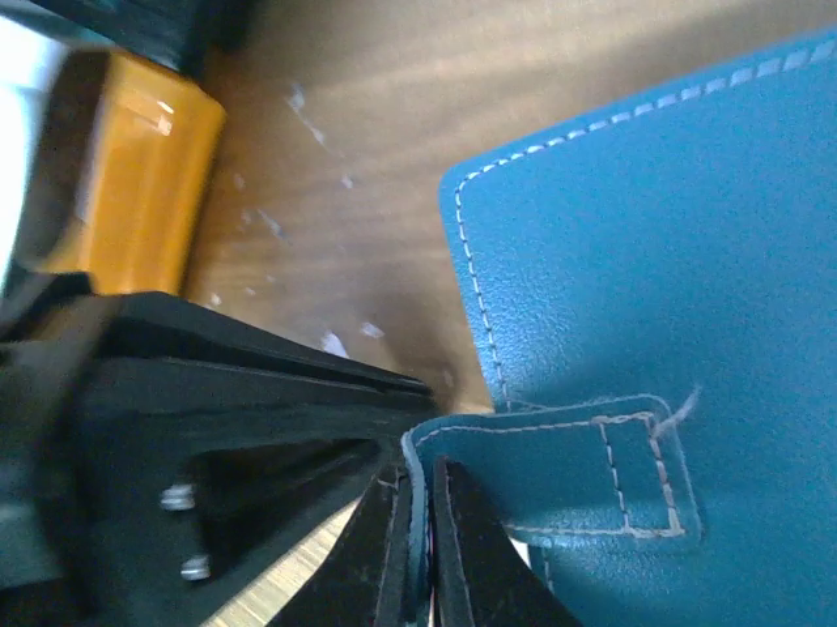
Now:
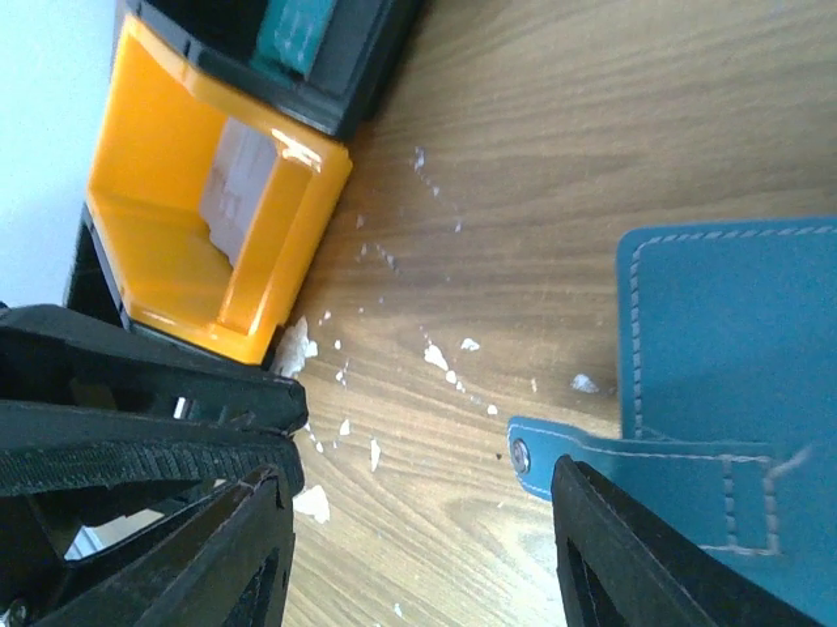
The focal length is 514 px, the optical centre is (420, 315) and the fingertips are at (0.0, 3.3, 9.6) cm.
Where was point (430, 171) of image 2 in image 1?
[312, 111]
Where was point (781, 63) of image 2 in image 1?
out of view
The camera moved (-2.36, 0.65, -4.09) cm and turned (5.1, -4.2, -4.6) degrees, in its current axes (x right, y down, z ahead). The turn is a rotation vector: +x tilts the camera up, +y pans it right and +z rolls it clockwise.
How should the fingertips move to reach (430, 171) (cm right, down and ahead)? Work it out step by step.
Match in image 1: (312, 111)
Lens distortion: small
With the camera's turn undone = (312, 111) rotated by (-5.1, 4.2, 4.6) degrees = (368, 158)
Disparity in x = 368 − 430 = -62 px
Pixels from centre = 368 − 420 = -52 px
Depth = (focal length × move right − pixels from centre × move ahead) ÷ disparity = (514 × (-2.36) − (-52) × (-4.09)) ÷ (-62) = (-1213.04 − 212.68) ÷ (-62) = -1425.72 ÷ (-62) = 23.0 cm
Right of the camera = (x − centre x) × depth ÷ focal length = (430 − 420) × 23.0 ÷ 514 = 0.4 cm
Down from the camera = (y − centre y) × depth ÷ focal length = (171 − 315) × 23.0 ÷ 514 = -6.4 cm
Offset = (right, down, depth) − fingertips = (0.4, -6.4, 23.0) − (0.0, 3.3, 9.6) = (0.4, -9.7, 13.4) cm
Between the fingers? no
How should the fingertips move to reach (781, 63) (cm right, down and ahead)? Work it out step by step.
Match in image 1: out of view, so can't triangulate
Estimated depth ≈ 13.3 cm
Right of the camera ≈ 9.5 cm
Down from the camera ≈ -6.6 cm
Offset = (right, down, depth) − fingertips = (9.5, -6.6, 13.3) − (0.0, 3.3, 9.6) = (9.5, -9.9, 3.7) cm
Between the fingers? no
